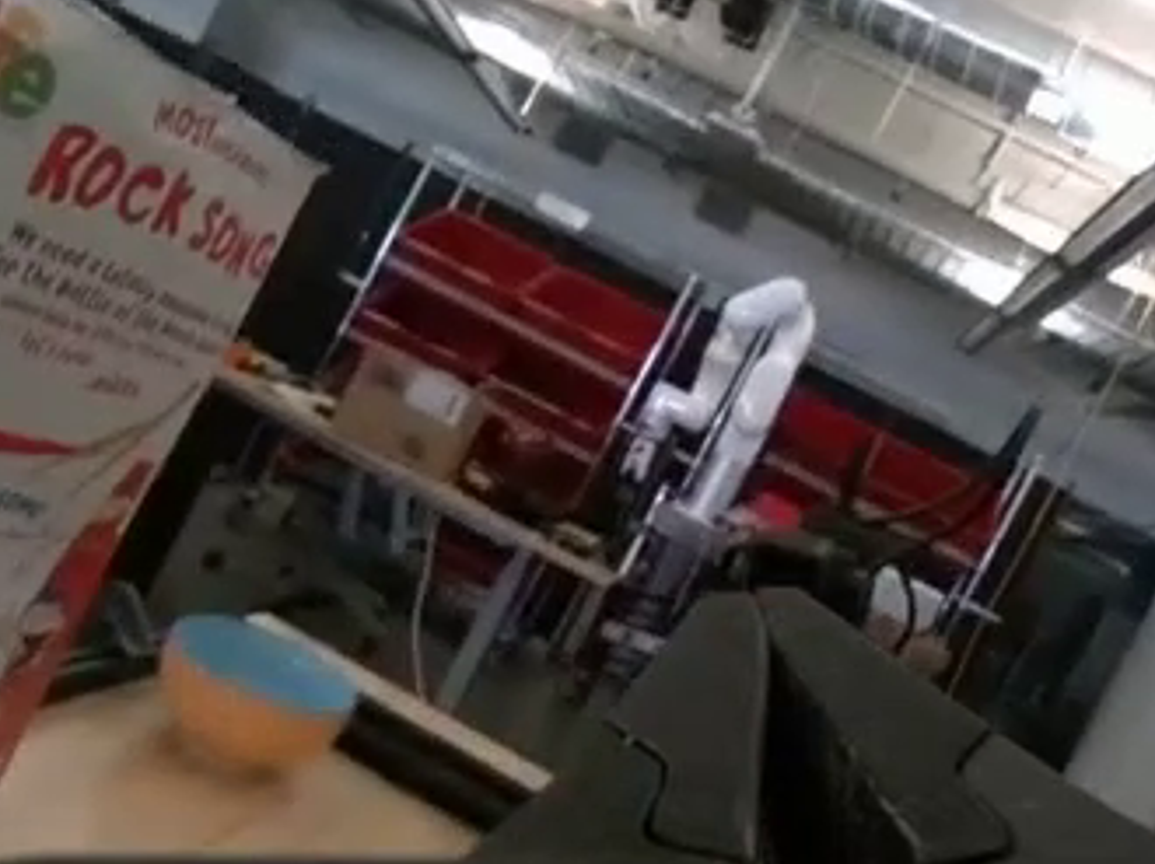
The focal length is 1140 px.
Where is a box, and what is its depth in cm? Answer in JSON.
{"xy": [414, 411], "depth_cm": 310.1}
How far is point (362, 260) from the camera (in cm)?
507.9
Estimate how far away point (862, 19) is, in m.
4.141
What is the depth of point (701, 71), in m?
4.891
